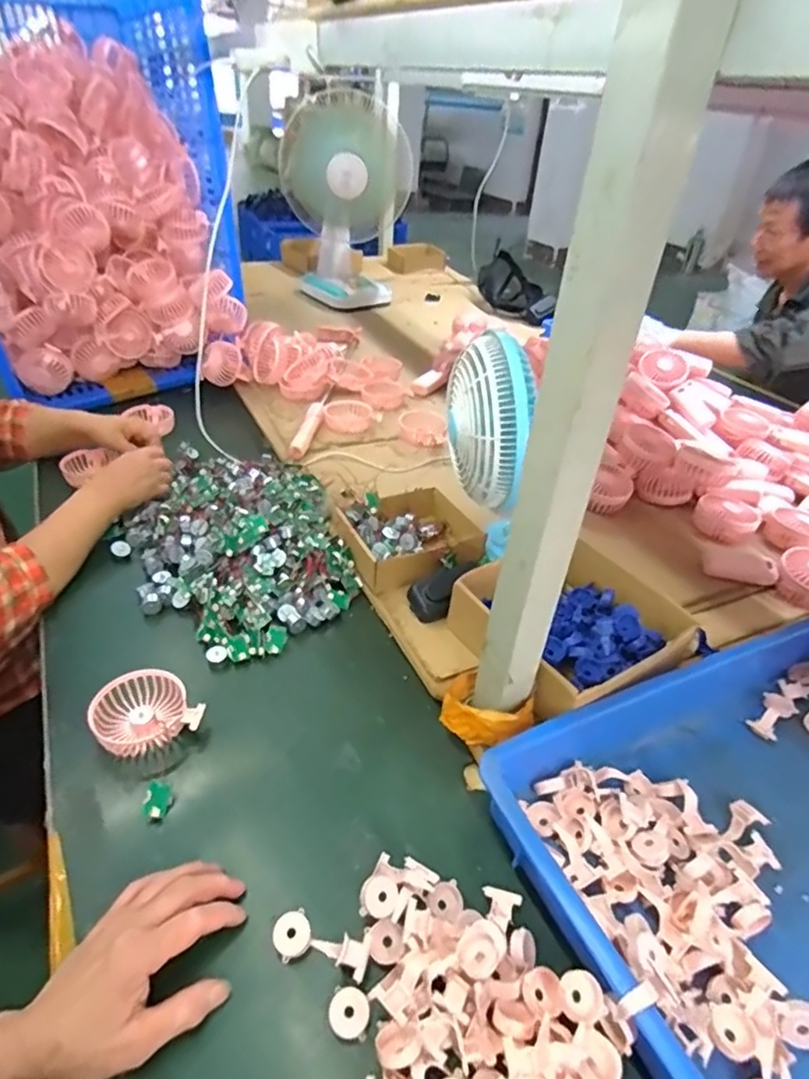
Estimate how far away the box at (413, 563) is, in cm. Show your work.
Endpoints: (361, 581), (482, 532)
True size ≈ 17.6 cm
Size in pixels = √((482 - 361)² + (581 - 532)²) = 131 px
Focal length ≈ 600 px
Distance from the camera = focal length × true size / size in pixels = 600 × 17.6 / 131 = 80.6 cm
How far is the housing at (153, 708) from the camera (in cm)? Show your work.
Endpoints: (94, 737), (185, 687)
True size ≈ 10.6 cm
Size in pixels = √((185 - 94)² + (737 - 687)²) = 104 px
Distance from the camera = focal length × true size / size in pixels = 600 × 10.6 / 104 = 61.2 cm
